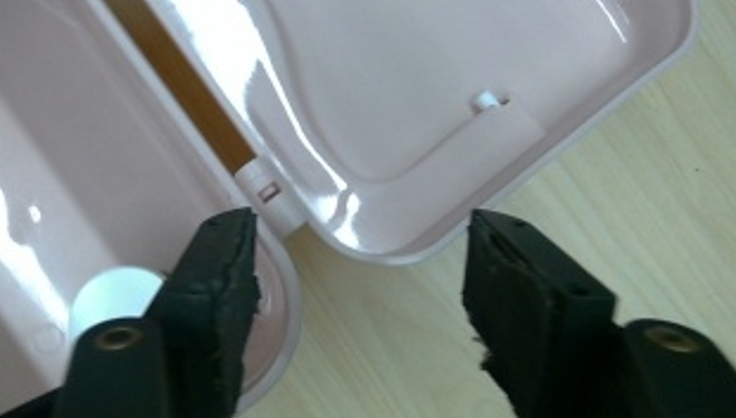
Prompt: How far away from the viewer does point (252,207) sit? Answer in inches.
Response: The camera is 4.7 inches from point (252,207).

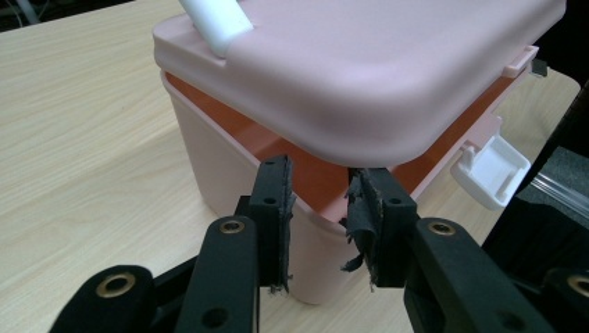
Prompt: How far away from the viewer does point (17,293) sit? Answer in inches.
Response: The camera is 8.2 inches from point (17,293).

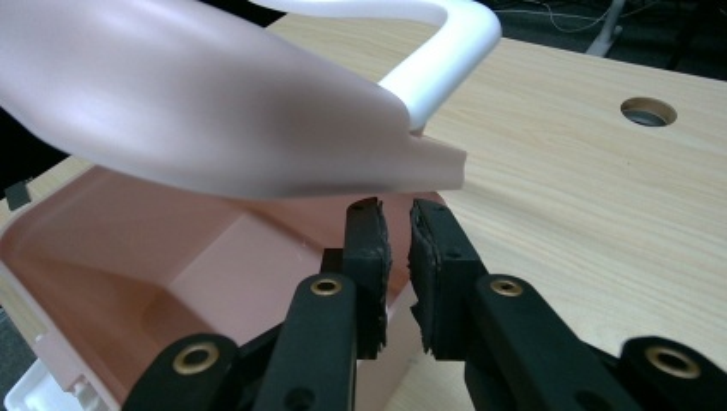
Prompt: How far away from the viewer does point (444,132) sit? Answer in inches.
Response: The camera is 15.8 inches from point (444,132).

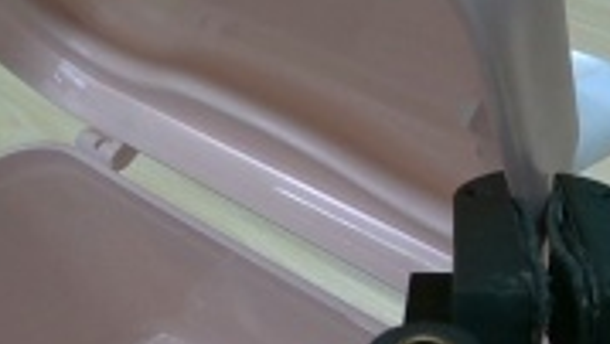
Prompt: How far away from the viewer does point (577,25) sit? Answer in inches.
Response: The camera is 18.0 inches from point (577,25).

